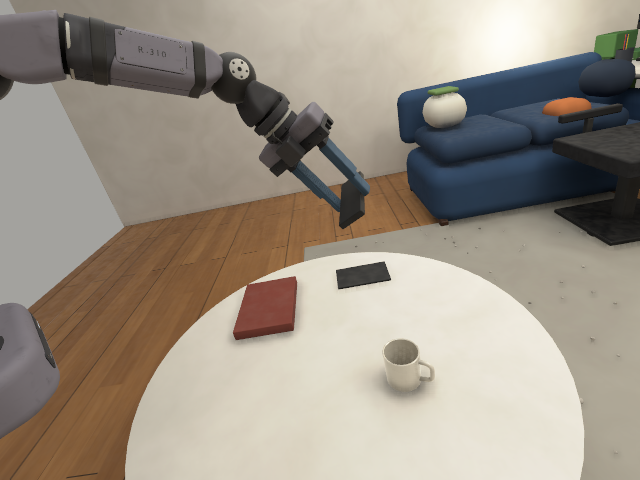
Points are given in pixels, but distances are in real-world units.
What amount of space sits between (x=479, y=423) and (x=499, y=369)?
6.49 inches

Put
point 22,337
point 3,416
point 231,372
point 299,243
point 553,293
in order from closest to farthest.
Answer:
1. point 3,416
2. point 22,337
3. point 231,372
4. point 553,293
5. point 299,243

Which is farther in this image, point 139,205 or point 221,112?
point 139,205

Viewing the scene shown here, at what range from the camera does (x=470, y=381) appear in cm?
83.3

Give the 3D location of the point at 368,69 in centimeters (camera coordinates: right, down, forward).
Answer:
(47.3, -166.3, 332.4)

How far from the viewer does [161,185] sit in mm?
3811

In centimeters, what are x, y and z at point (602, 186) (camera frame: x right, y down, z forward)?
(196.4, -37.2, 236.9)

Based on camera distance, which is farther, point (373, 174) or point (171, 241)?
point (373, 174)

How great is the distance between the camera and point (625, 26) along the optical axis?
126.00 inches

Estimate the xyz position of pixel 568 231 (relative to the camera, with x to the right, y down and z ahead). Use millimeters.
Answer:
(1532, -52, 2101)

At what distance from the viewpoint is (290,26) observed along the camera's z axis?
10.338 feet

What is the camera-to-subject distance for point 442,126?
8.534ft

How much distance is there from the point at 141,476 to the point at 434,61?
3718 mm

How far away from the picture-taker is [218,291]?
233.5 centimetres

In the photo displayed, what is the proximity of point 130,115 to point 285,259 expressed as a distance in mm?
2378

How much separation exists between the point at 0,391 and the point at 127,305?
2.240m

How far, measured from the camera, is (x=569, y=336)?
142.4 centimetres

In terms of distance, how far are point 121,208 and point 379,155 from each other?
9.818 feet

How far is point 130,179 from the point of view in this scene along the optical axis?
3.773 metres

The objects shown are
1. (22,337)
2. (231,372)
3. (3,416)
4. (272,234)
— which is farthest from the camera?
(272,234)

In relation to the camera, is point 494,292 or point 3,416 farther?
point 494,292

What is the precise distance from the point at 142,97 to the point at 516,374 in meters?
3.837

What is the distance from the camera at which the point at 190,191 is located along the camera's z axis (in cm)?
384.8
